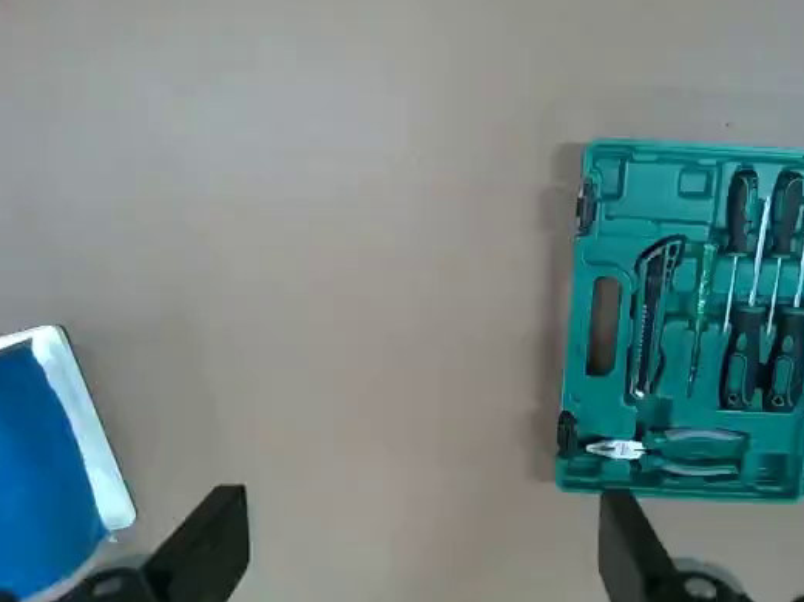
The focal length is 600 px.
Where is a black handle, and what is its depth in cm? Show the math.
Location: (739, 375)
Endpoints: (735, 410), (750, 306)
Span in the image = √((750 - 735)² + (410 - 306)²) = 105 px
Real span ≈ 10.7 cm
Distance from the camera = focal length · real span / span in the image = 600 · 10.7 / 105 = 61.1 cm
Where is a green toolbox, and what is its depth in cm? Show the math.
Location: (760, 337)
Endpoints: (752, 497), (771, 149)
Span in the image = √((771 - 752)² + (497 - 149)²) = 349 px
Real span ≈ 35.1 cm
Distance from the camera = focal length · real span / span in the image = 600 · 35.1 / 349 = 60.3 cm
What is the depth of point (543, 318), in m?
0.612
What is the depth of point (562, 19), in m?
0.553
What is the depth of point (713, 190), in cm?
57.0
